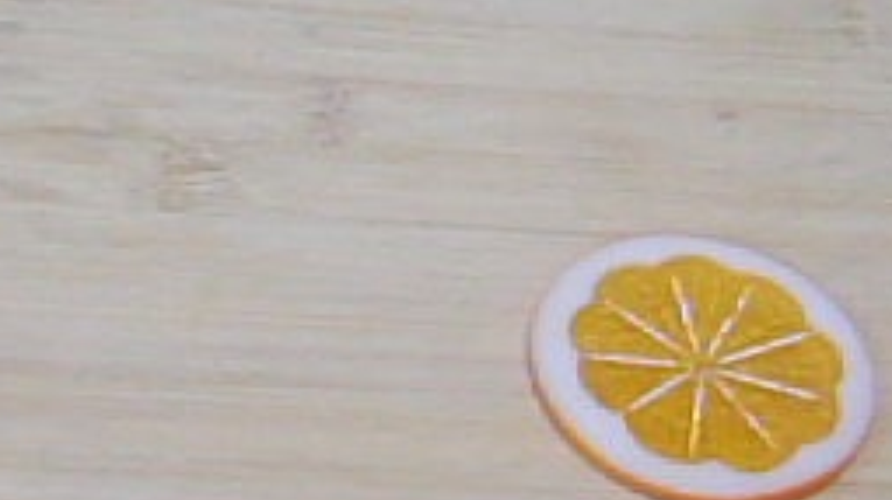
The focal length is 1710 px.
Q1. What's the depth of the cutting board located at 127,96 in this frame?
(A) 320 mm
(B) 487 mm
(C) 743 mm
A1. (A)

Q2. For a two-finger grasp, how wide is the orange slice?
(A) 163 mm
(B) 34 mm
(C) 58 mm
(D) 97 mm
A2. (C)

